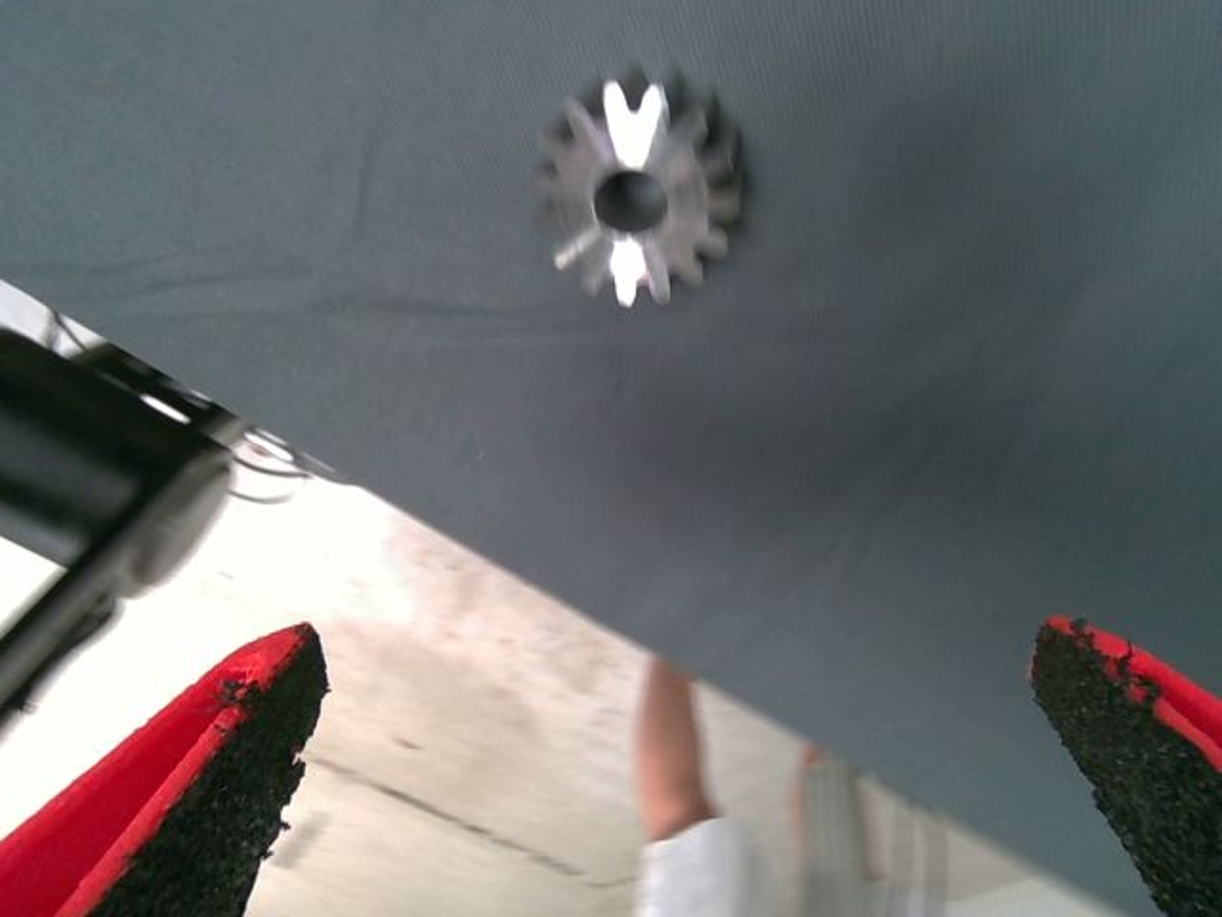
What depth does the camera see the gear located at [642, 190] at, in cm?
15.1 cm.
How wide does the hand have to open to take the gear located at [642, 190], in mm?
38 mm.
